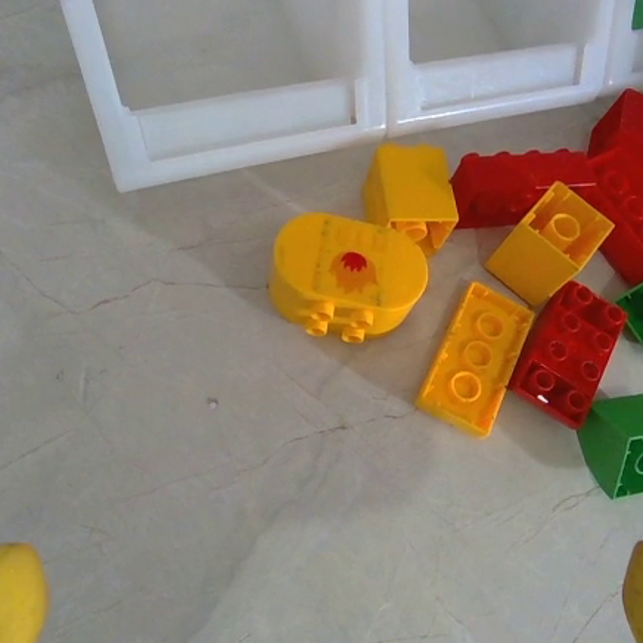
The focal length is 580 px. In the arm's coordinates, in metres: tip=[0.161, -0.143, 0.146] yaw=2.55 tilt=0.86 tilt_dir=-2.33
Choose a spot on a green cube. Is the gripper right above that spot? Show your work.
Green cube: at (634, 441)
Where the gripper would land: (264, 585)
Error right in the image ~ 0.145 m
Error up in the image ~ 0.053 m
Image right, in the arm's axes = (cos(yaw), sin(yaw)) = (cos(2.55), sin(2.55)) = (-0.830, 0.558)
Image up, in the arm's axes = (-sin(yaw), cos(yaw)) = (-0.558, -0.830)
Move = error right * image right + error up * image up = 0.145 * (-0.830, 0.558) + 0.053 * (-0.558, -0.830) = (-0.150, 0.037) m
New position = tip + move = (0.161, -0.143) + (-0.150, 0.037) = (0.011, -0.106) m
Distance to move = sqrt((-0.150)**2 + 0.037**2) = 0.154 m
Lined up (within 0.02 m)? 0.154 >= 0.02, so no
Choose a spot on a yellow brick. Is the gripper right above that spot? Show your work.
Yellow brick: at (562, 232)
Where the gripper would land: (264, 585)
Error right in the image ~ 0.122 m
Error up in the image ~ 0.142 m
Image right, in the arm's axes = (cos(yaw), sin(yaw)) = (cos(2.55), sin(2.55)) = (-0.830, 0.558)
Image up, in the arm's axes = (-sin(yaw), cos(yaw)) = (-0.558, -0.830)
Move = error right * image right + error up * image up = 0.122 * (-0.830, 0.558) + 0.142 * (-0.558, -0.830) = (-0.180, -0.050) m
New position = tip + move = (0.161, -0.143) + (-0.180, -0.050) = (-0.019, -0.193) m
Distance to move = sqrt((-0.180)**2 + (-0.050)**2) = 0.187 m
Lined up (within 0.02 m)? 0.187 >= 0.02, so no
